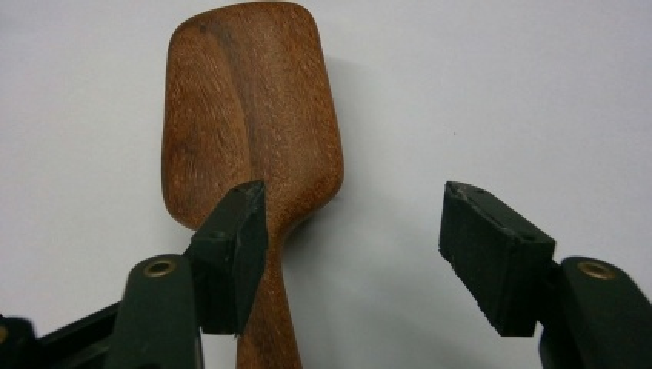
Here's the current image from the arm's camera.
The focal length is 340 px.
Tell me which of pixel column 176, row 106 and pixel column 42, row 174 sits nearer to the lens.
=> Pixel column 176, row 106
depth from camera for pixel column 448, row 151
Answer in centimetres.
=> 18.1 centimeters
how far is pixel column 176, row 106 from pixel column 196, row 108 in real life
Answer in centimetres.
=> 1.1 centimeters
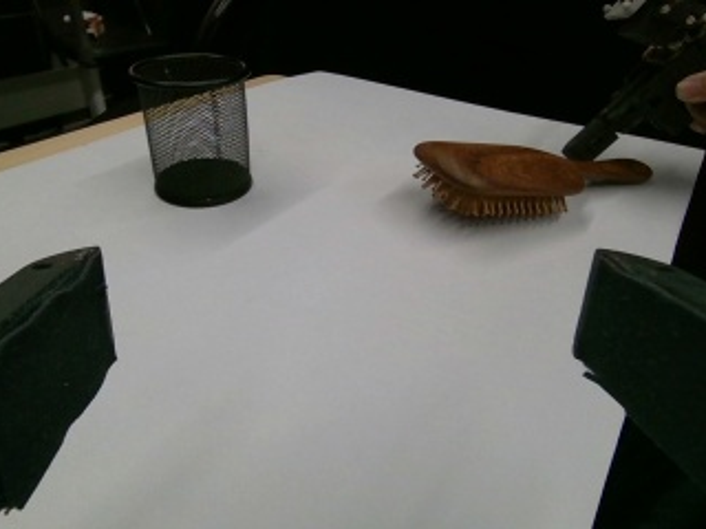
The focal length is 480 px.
Tell me which of pixel column 325, row 157 and pixel column 43, row 281 sits nearer to the lens.
=> Pixel column 43, row 281
depth from camera for pixel column 484, row 219
Answer in centimetres.
=> 39.1 centimeters
how far is pixel column 281, row 488 from pixel column 367, row 89 in real life
Answer in centimetres.
=> 58.1 centimeters
